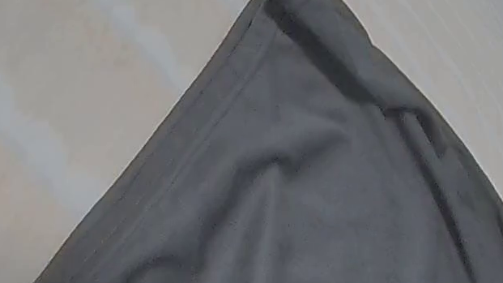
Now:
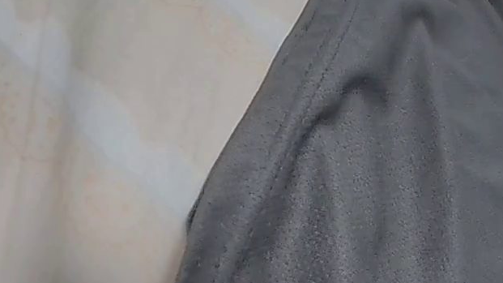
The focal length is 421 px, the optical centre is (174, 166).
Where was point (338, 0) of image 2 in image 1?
[174, 150]
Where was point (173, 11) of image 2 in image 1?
out of view
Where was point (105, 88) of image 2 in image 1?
out of view
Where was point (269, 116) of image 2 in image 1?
out of view
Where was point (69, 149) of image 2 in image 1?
out of view
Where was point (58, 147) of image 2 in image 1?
out of view
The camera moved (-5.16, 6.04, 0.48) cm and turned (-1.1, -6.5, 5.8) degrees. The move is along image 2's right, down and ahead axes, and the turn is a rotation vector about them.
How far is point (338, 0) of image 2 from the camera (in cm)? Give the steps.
Match in image 1: (174, 150)
Lens distortion: too large to triangulate
Estimated depth: about 16.7 cm
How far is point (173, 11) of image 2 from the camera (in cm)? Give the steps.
Match in image 1: out of view, so can't triangulate
Estimated depth: about 13.6 cm
